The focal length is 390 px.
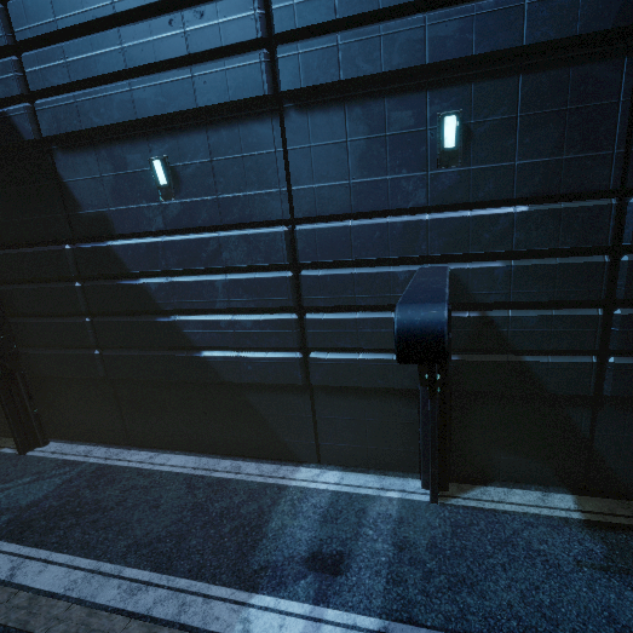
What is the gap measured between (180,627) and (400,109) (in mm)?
9542

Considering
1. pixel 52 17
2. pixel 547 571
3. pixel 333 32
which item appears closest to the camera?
pixel 547 571

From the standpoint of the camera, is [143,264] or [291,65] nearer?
[291,65]

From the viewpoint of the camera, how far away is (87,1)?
850cm

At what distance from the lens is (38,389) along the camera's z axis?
40.5 feet

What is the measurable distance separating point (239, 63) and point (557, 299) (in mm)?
7439

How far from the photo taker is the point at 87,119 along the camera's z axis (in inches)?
361

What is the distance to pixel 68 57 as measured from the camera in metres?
8.95

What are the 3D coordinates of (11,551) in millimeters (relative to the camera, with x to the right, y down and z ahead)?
(-6262, 4866, 8030)

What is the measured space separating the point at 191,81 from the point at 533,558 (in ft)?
36.2

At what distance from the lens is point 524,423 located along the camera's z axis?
25.6 feet

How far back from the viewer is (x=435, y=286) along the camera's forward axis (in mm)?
5350

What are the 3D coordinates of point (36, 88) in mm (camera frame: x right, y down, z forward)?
(-6193, -5022, 9387)

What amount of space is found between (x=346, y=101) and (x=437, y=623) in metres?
8.99

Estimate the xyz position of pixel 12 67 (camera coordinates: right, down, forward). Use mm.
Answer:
(-6732, -5506, 9452)

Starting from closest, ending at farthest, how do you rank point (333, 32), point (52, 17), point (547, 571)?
point (547, 571)
point (333, 32)
point (52, 17)

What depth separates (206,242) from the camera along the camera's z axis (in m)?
8.96

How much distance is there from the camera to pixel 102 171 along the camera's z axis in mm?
9630

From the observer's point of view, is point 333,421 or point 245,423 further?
point 245,423

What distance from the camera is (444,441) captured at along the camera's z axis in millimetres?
7960

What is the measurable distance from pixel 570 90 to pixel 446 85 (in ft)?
6.55

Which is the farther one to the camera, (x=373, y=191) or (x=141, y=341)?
(x=141, y=341)

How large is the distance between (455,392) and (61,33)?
446 inches
